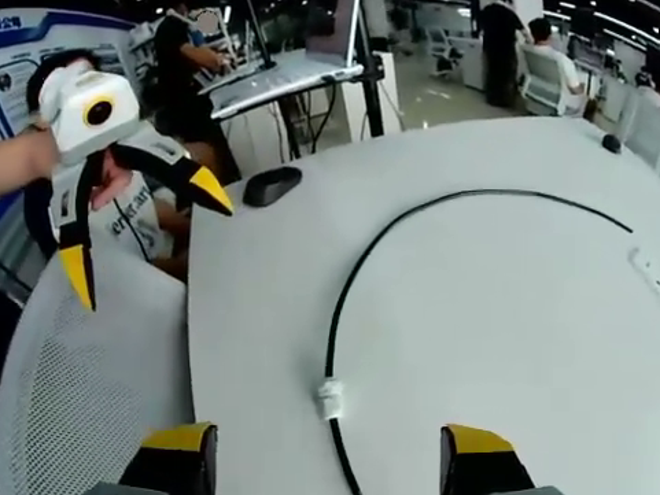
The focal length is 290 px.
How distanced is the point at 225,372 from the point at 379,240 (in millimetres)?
214

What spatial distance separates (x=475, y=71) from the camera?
110.19 inches

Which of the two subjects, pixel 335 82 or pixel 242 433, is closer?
pixel 242 433

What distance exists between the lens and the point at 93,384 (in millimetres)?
174

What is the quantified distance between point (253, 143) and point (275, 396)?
1.53m

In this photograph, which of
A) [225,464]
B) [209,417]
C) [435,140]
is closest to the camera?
[225,464]

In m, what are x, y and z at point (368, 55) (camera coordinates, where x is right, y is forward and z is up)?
(0.076, 0.472, 0.376)

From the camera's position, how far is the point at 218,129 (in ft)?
5.41

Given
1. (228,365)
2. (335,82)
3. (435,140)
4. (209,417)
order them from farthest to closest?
1. (435,140)
2. (335,82)
3. (228,365)
4. (209,417)

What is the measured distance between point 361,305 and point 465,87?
4.10m

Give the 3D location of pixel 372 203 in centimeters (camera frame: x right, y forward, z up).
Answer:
(5.7, 38.4, 5.9)

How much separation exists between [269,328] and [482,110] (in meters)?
3.18

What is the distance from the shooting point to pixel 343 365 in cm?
22.9

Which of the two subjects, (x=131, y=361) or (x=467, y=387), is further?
(x=131, y=361)

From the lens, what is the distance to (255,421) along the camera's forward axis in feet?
0.66

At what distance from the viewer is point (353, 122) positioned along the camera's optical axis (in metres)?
1.78

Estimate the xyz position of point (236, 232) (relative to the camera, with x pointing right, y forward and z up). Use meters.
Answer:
(-0.129, 0.391, 0.023)

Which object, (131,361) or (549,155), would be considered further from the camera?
(549,155)

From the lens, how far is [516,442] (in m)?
0.15

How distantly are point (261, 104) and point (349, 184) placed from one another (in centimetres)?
19.9

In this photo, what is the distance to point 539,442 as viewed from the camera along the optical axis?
144mm

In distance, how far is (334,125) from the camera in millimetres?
2164

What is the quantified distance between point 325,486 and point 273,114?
1.56 meters
